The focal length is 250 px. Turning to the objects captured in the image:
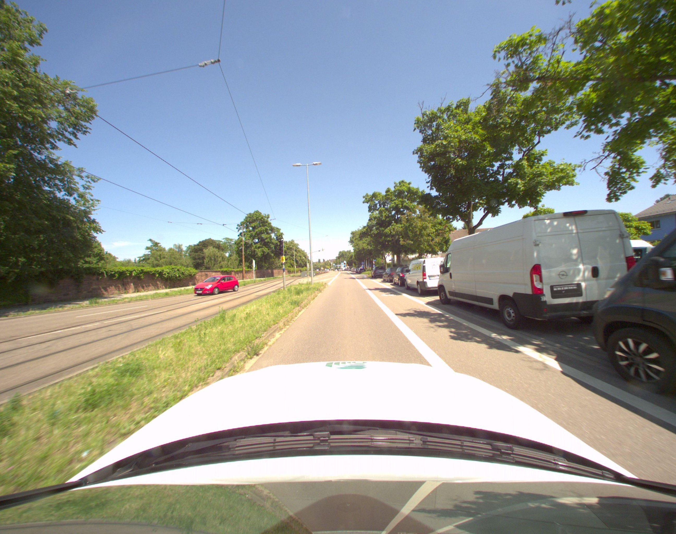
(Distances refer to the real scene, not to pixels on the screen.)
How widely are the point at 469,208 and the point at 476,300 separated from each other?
766 cm

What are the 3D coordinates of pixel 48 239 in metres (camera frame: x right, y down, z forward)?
(-20.88, -1.81, 17.92)

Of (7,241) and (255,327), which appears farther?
(7,241)

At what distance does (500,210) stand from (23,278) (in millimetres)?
27187

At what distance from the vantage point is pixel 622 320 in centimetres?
352

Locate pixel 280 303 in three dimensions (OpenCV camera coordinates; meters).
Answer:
(-2.33, 1.40, 9.40)

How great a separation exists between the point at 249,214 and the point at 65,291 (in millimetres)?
45147

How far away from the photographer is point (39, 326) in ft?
30.0

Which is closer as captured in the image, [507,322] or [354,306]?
[507,322]

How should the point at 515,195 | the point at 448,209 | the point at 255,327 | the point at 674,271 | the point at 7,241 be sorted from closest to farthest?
the point at 674,271, the point at 255,327, the point at 515,195, the point at 448,209, the point at 7,241

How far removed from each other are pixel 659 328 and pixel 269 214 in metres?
63.5

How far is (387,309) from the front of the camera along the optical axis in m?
8.81

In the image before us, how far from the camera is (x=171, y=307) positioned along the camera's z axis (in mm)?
12680

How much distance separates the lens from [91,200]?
20404 millimetres

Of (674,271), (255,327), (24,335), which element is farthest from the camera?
(24,335)

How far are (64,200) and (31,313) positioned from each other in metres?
9.77

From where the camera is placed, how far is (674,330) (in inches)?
106

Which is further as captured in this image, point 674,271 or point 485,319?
point 485,319

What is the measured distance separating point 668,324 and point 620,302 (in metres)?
0.53

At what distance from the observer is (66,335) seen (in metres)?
7.30

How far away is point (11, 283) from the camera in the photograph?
1533 cm

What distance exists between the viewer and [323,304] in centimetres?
1054

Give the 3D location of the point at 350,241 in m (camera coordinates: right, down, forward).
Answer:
(2.24, -7.06, 73.73)
